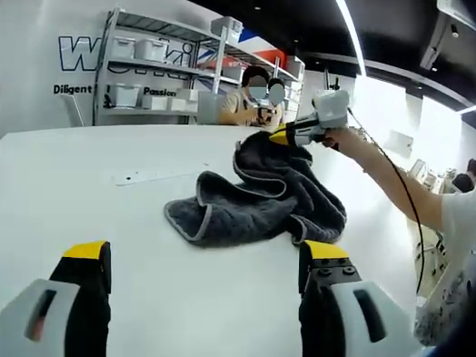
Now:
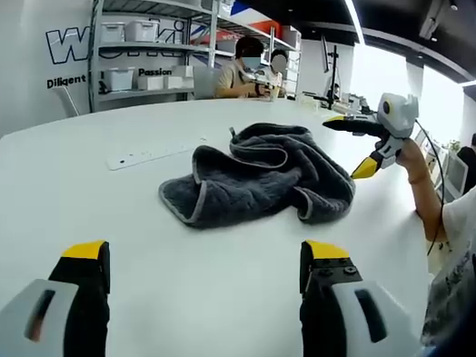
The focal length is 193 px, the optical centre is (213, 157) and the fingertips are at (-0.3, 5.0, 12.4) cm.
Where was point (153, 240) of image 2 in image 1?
[158, 254]
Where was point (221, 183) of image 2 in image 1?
[224, 207]
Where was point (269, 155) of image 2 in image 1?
[269, 185]
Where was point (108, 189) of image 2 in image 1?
[114, 203]
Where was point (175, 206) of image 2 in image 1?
[180, 225]
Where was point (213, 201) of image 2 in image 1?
[217, 222]
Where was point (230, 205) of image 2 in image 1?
[232, 227]
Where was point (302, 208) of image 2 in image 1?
[296, 234]
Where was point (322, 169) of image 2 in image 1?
[317, 200]
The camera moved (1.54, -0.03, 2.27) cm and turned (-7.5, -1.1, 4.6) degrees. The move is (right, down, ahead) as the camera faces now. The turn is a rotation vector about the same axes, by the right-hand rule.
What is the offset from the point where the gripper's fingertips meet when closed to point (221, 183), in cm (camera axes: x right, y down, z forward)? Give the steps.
Same point in image 1: (224, 207)
Lens distortion: small
Corrected for the turn = (224, 207) rotated by (7.5, 1.1, -4.6) degrees = (230, 180)
Disparity in x = 230 - 221 = 9 px, too small to triangulate
Estimated depth ≈ 24.4 cm
Right of the camera = (x - centre x) · depth / focal length = (221 - 213) · 24.4 / 193 = 1.0 cm
Down from the camera = (y - centre y) · depth / focal length = (183 - 157) · 24.4 / 193 = 3.3 cm
From the fingertips = (right, down, depth) - fingertips = (1.0, 3.3, 24.4) - (-0.3, 5.0, 12.4) = (1.3, -1.7, 12.0) cm
Is that point where the fingertips would close? no
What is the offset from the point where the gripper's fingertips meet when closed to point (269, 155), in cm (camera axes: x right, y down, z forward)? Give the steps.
Same point in image 1: (269, 185)
Lens distortion: small
Corrected for the turn = (269, 185) rotated by (7.5, 1.1, -4.6) degrees = (274, 155)
Disparity in x = 274 - 269 = 5 px, too small to triangulate
Estimated depth ≈ 34.4 cm
Right of the camera ≈ 10.3 cm
Down from the camera ≈ -0.3 cm
From the fingertips = (right, down, depth) - fingertips = (10.3, -0.3, 34.4) - (-0.3, 5.0, 12.4) = (10.6, -5.3, 22.0) cm
Is that point where the fingertips would close? no
